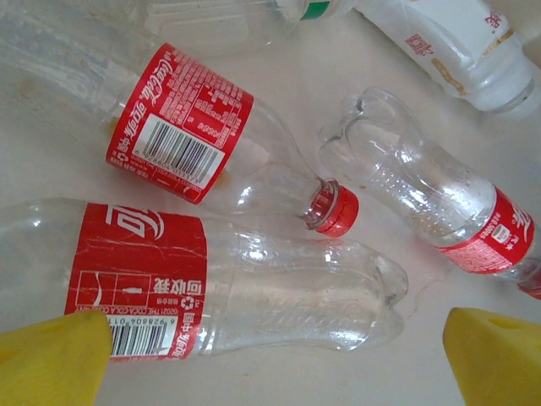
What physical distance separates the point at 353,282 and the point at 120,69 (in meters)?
0.144

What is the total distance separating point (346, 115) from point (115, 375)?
193 millimetres

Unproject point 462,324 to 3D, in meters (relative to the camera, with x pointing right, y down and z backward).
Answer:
(0.049, 0.031, -0.085)

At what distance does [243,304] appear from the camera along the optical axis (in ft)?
0.446

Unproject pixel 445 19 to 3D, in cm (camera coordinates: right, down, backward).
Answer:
(13.3, -14.0, -25.2)

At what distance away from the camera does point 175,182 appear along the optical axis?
147 mm

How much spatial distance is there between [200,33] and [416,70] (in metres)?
0.206

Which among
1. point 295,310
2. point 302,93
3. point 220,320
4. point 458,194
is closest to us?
point 220,320

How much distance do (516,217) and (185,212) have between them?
22.2 cm

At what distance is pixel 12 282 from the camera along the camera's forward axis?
0.106 metres

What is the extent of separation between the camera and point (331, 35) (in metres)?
0.267

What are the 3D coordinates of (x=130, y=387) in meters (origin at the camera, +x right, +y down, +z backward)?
(-0.068, 0.090, -0.159)

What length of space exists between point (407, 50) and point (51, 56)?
26.5 centimetres

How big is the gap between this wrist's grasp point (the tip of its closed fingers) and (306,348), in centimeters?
12.6

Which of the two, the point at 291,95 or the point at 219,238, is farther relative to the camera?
the point at 291,95

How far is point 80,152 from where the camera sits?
169 mm

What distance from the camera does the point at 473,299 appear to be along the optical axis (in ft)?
0.938

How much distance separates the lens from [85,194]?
166 millimetres

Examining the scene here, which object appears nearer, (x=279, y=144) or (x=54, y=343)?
(x=54, y=343)

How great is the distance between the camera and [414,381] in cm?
23.9

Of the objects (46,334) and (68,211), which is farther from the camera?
(68,211)

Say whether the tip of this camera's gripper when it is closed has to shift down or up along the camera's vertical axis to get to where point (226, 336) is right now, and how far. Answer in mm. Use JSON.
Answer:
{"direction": "down", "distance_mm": 19}

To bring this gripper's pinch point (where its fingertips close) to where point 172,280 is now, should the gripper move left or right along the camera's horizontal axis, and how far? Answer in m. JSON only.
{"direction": "left", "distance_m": 0.037}

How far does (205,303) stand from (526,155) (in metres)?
0.413

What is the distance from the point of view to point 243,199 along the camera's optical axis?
163 millimetres

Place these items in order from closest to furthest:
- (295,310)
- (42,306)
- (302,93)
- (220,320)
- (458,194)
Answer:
(42,306)
(220,320)
(295,310)
(458,194)
(302,93)

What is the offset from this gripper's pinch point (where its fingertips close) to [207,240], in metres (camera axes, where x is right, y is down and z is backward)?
(-0.027, -0.020, -0.040)
